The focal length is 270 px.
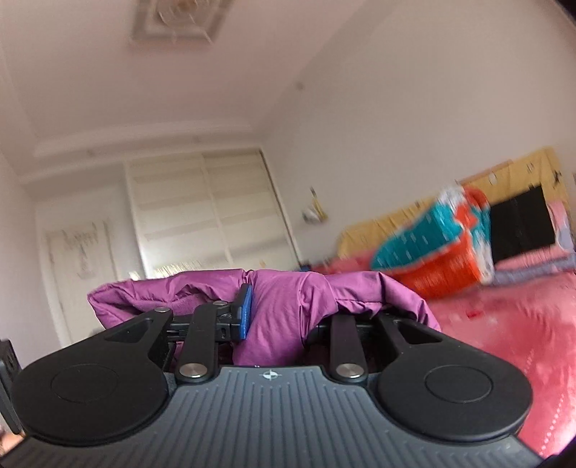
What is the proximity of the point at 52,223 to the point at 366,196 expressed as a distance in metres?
3.069

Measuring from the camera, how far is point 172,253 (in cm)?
229.1

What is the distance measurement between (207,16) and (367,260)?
1.830 m

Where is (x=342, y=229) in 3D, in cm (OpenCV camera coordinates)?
(52.4, -5.0, 219.9)

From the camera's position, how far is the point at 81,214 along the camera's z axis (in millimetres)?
2226

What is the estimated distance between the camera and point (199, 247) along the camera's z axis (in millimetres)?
2420

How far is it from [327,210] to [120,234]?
6.737ft

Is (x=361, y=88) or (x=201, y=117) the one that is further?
(x=201, y=117)

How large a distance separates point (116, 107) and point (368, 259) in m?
2.254

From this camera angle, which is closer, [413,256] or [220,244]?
[413,256]

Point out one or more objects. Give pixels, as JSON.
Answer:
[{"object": "pink bed", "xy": [504, 324]}]

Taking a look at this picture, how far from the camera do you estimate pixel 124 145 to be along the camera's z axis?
7.173 feet

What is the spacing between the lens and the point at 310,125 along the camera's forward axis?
222.7 centimetres

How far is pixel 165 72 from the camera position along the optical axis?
5.281 feet

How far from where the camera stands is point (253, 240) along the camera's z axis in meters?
2.683

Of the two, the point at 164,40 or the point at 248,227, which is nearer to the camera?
the point at 164,40

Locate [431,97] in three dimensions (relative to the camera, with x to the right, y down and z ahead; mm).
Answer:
(914, -829, 1263)

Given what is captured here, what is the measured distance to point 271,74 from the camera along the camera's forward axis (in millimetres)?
2009
